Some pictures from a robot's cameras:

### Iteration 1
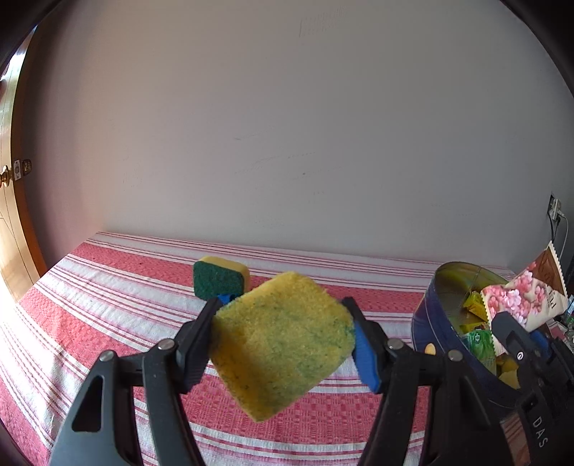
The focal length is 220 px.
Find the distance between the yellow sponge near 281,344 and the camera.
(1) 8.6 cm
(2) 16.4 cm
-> 1
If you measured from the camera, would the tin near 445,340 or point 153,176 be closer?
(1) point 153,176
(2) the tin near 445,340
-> 2
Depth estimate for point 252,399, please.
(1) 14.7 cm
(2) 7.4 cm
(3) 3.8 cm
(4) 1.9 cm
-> 2
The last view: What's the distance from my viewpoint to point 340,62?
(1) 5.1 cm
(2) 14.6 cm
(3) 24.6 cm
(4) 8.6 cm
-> 3

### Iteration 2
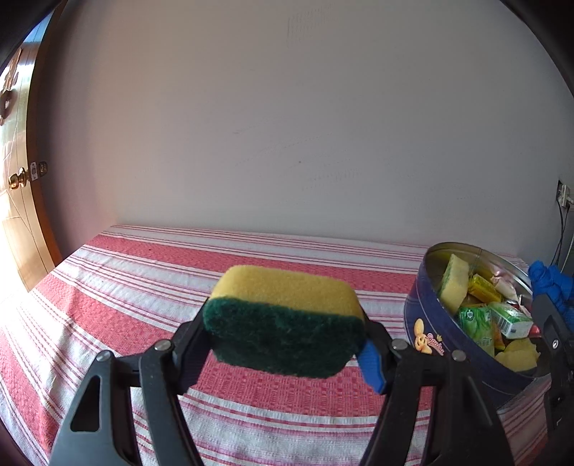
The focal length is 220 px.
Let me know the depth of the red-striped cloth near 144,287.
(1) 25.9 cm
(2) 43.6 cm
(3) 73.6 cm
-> 1
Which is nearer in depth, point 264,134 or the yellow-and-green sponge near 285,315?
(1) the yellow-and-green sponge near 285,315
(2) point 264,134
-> 1
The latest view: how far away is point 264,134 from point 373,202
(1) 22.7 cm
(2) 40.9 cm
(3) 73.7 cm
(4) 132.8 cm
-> 1
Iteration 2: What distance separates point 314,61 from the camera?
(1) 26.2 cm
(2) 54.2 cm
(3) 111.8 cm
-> 1
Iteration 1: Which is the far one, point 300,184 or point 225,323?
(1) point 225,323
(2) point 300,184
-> 2
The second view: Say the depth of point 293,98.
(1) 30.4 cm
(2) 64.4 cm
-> 1
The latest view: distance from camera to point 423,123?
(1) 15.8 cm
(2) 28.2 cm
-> 2
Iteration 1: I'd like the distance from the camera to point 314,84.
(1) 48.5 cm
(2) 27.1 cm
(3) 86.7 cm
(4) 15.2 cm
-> 2
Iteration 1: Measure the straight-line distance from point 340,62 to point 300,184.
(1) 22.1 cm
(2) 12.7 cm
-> 1
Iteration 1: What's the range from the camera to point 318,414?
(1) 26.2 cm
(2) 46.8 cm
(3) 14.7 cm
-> 3
